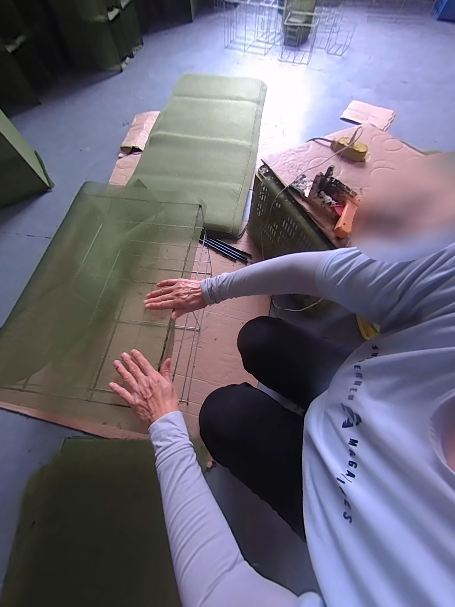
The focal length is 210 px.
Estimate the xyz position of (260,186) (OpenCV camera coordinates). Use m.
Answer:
(0.134, -0.478, 0.843)

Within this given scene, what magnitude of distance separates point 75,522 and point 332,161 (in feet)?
4.99

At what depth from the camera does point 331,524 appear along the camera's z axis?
8.47 inches

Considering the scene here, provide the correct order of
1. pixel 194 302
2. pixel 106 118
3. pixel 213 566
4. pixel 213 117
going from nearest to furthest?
1. pixel 213 566
2. pixel 194 302
3. pixel 213 117
4. pixel 106 118

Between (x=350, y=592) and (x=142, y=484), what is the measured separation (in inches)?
34.69

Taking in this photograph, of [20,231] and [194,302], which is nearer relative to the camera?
[194,302]

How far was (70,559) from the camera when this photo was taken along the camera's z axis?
62.9 centimetres

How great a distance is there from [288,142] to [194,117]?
669 millimetres

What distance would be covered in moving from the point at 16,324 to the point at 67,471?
2.046 ft

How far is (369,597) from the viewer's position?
0.15 m

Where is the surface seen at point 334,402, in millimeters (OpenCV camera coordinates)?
(155, 143, 298)

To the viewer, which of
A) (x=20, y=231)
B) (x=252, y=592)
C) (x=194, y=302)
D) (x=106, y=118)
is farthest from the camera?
(x=106, y=118)

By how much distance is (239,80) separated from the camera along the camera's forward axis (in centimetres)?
164.1

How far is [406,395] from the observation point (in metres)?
0.22

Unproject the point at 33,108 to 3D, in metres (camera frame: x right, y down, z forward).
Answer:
(-1.407, -1.415, 1.489)

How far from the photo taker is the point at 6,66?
1.36 metres

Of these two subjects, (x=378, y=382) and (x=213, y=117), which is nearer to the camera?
(x=378, y=382)

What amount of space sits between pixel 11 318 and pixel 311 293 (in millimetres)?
1172

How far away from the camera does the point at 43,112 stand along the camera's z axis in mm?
1481

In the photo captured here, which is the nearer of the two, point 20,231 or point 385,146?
point 385,146

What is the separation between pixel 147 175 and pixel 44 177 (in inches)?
23.05

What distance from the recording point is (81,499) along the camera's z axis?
0.70 meters

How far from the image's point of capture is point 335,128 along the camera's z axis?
4.815 ft
